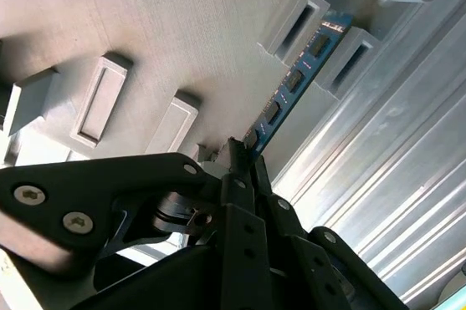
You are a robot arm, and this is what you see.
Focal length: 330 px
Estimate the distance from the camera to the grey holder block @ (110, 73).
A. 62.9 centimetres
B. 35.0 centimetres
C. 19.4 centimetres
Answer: C. 19.4 centimetres
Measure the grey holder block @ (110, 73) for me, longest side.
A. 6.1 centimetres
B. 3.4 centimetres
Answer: A. 6.1 centimetres
